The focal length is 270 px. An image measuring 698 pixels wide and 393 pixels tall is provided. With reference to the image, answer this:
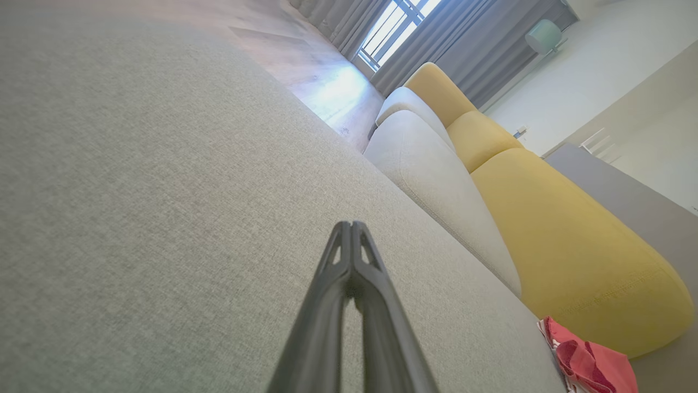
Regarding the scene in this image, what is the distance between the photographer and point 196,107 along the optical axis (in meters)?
0.232

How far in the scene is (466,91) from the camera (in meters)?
3.297

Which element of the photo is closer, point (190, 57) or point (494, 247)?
point (190, 57)

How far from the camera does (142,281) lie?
0.129m

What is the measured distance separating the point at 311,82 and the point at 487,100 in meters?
2.572

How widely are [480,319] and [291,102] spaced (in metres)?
0.393

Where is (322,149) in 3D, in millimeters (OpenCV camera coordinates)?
(-34, -75, 342)

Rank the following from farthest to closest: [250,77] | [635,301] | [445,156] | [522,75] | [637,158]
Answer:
[522,75], [637,158], [445,156], [635,301], [250,77]

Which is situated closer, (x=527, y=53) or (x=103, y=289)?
(x=103, y=289)

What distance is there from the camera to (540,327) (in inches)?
19.88

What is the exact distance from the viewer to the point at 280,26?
6.976 ft

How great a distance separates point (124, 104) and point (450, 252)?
1.366ft

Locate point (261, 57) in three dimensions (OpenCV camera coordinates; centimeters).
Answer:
(-48.0, -83.0, 144.7)

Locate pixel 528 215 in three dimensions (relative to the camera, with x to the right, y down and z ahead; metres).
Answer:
(0.710, 0.029, 1.040)

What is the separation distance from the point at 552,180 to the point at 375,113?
5.583 feet

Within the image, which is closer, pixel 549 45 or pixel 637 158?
pixel 637 158

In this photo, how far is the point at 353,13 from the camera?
312.9 cm

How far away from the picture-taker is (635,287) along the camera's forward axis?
0.639 metres

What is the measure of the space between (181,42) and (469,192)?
99.8cm

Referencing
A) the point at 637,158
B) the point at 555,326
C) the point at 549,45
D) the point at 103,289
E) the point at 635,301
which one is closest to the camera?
the point at 103,289

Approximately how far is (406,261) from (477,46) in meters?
3.663

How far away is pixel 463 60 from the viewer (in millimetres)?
3140

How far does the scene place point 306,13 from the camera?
3.195 metres
